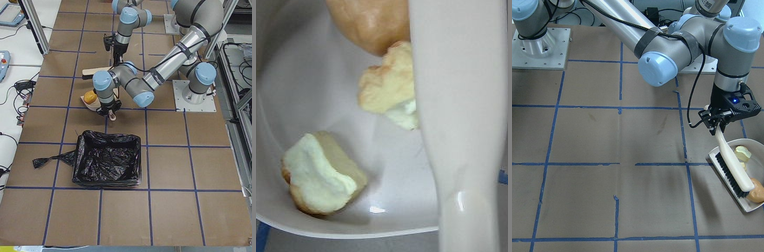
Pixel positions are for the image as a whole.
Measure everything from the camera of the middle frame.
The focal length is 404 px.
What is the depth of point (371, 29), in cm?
28.2
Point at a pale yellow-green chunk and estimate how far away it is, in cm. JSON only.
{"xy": [387, 92], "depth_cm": 29.4}
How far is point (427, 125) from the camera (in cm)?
16.3
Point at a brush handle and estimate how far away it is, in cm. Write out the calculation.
Location: (459, 109)
Edge pixels: (425, 146), (504, 142)
Span in the image = √((504 − 425)² + (146 − 142)²) = 79 px
Real span ≈ 3.2 cm
Distance from the camera = focal length × real span ÷ span in the image = 404 × 3.2 ÷ 79 = 16.4 cm
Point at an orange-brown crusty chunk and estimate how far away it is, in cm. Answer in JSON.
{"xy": [324, 173], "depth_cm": 29.9}
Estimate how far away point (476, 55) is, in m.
0.165
